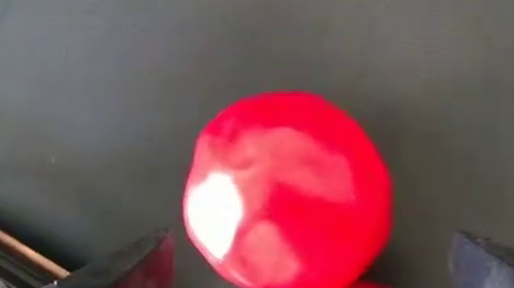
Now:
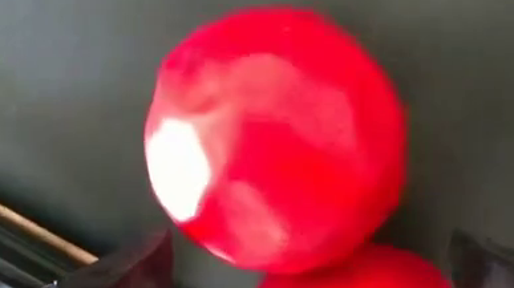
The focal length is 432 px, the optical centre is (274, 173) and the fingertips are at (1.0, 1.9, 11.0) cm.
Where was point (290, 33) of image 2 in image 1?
[310, 112]
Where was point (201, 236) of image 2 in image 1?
[229, 266]
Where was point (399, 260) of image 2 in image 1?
out of view
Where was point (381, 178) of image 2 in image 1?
[373, 226]
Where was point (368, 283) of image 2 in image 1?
out of view
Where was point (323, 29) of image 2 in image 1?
[333, 110]
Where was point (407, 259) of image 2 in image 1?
out of view
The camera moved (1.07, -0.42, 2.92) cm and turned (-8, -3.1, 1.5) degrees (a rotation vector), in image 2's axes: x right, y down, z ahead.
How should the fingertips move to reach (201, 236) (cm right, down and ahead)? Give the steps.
In image 1: (229, 266)
Lens distortion: small
Corrected for the turn = (229, 266) rotated by (8, 3.1, -1.5) degrees = (255, 205)
Shift in x = 255 - 201 = 54 px
Pixels from centre = 255 - 274 = -19 px
Depth = (focal length * move right - pixels from centre * move ahead) / shift = (432 * 1.07 - (-19) * 2.92) / 54 = (462.24 - (-55.48)) / 54 = 517.72 / 54 = 9.6 cm
Right of the camera = (x - centre x) * depth / focal length = (201 - 274) * 9.6 / 432 = -1.6 cm
Down from the camera = (y - centre y) * depth / focal length = (236 - 173) * 9.6 / 432 = 1.4 cm
Offset = (right, down, depth) - fingertips = (-1.6, 1.4, 9.6) - (1.0, 1.9, 11.0) = (-2.6, -0.5, -1.4) cm
Between the fingers? maybe
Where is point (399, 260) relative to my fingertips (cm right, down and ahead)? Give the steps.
In image 1: out of view, so can't triangulate
Estimated depth ~ 11.0 cm
Right of the camera = (x - centre x) * depth / focal length = (399 - 274) * 11.0 / 432 = 3.2 cm
Down from the camera = (y - centre y) * depth / focal length = (260 - 173) * 11.0 / 432 = 2.2 cm
Offset = (right, down, depth) - fingertips = (3.2, 2.2, 11.0) - (1.0, 1.9, 11.0) = (2.2, 0.3, 0.0) cm
Between the fingers? maybe
